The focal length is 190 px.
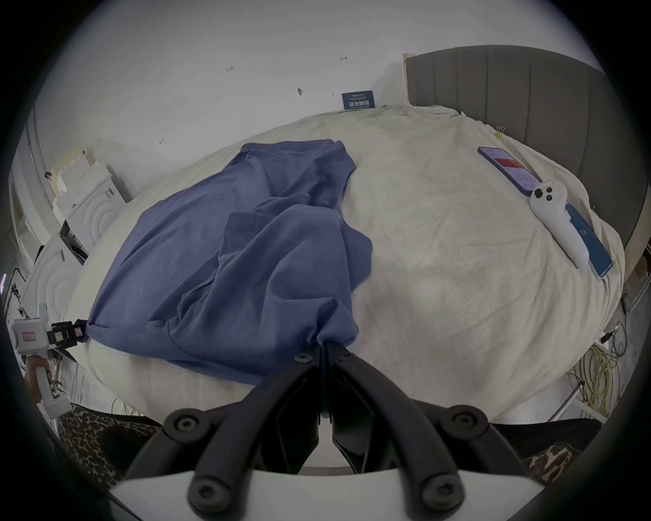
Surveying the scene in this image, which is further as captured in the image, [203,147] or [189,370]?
[203,147]

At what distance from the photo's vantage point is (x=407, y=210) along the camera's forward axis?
0.651 ft

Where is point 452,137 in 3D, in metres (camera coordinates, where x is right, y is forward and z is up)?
(0.284, 0.310, 0.277)

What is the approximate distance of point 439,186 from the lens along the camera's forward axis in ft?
0.71

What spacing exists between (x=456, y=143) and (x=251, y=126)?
107.5cm

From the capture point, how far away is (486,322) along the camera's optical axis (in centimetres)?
10.8

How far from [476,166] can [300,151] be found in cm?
33.3

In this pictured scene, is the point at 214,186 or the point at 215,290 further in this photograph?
the point at 214,186

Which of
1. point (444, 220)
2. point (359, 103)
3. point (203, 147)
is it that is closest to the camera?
point (444, 220)

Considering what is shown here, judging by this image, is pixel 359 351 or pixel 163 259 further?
pixel 163 259

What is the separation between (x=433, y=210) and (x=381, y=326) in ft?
0.48

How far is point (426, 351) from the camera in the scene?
11.2cm

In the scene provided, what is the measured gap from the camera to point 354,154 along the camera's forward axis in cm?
31.9

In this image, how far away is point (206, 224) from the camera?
0.27 metres

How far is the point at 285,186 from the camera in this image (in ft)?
0.90

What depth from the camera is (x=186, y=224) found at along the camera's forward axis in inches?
11.17

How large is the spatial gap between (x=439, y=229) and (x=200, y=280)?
0.26m

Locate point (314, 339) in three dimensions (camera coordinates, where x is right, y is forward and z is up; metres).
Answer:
(-0.007, 0.110, -0.047)

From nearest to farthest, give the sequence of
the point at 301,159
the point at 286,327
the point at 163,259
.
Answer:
1. the point at 286,327
2. the point at 163,259
3. the point at 301,159

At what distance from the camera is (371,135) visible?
377 millimetres

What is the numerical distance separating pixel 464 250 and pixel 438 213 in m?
0.06

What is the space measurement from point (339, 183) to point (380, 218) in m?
0.09

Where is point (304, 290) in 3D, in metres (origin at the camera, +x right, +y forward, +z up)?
(-0.014, 0.129, -0.020)
